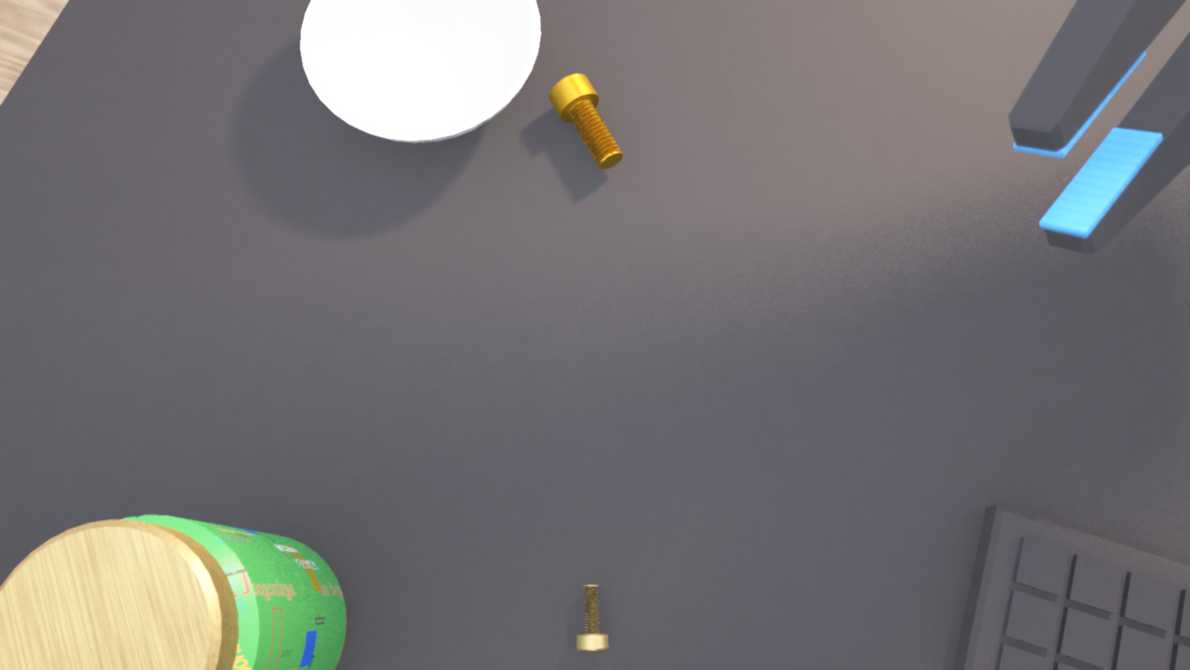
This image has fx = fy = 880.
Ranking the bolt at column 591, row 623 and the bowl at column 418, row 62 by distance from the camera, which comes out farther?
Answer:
bowl
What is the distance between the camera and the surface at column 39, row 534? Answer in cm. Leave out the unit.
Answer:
33.6
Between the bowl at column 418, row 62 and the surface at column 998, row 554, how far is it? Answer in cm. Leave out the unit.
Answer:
30.8
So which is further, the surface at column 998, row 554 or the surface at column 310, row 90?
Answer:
surface at column 310, row 90
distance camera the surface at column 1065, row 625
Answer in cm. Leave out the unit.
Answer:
30.6
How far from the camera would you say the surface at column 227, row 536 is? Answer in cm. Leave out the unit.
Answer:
25.6
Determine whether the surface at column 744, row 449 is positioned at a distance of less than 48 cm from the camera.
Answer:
Yep.
